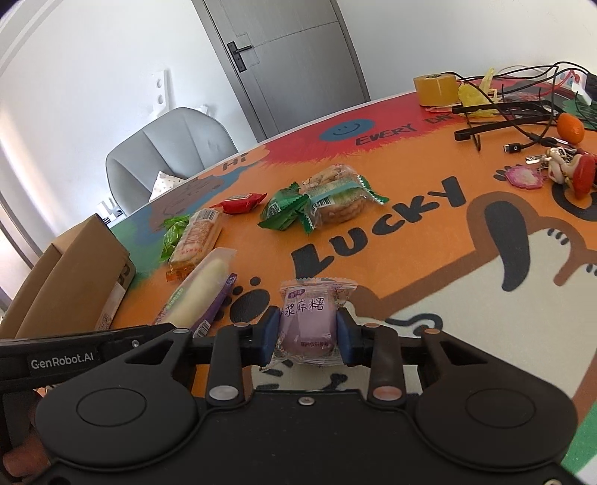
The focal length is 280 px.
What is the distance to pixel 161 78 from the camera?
1.435 metres

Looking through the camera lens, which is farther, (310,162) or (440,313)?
(310,162)

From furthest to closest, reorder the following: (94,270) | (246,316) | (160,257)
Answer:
(160,257), (94,270), (246,316)

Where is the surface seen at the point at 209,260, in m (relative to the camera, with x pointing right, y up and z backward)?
(-0.079, -0.012, -0.218)

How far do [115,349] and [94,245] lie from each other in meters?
0.219

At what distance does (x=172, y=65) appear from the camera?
142.8cm

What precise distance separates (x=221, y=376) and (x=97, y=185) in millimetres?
2474

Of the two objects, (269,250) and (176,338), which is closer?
(176,338)

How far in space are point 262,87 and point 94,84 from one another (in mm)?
1286

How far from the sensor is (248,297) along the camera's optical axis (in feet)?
0.734

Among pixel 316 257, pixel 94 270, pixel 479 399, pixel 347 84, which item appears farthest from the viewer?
pixel 347 84

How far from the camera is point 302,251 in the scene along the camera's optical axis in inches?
9.58

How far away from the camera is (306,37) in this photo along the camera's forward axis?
4.897 feet

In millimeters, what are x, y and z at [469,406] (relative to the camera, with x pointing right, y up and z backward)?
(36, -35, -46)

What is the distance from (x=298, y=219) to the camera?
0.281 meters

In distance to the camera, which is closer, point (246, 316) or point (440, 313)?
point (440, 313)

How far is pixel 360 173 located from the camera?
1.016ft

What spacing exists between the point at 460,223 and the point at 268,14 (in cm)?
192.6

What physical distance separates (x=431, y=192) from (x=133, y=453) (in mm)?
271

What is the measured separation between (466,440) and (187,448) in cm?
5.3

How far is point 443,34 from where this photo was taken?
0.689 m

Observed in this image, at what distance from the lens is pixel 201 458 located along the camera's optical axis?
0.036 meters

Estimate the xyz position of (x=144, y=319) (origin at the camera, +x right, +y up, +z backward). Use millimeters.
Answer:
(-171, -78, -252)
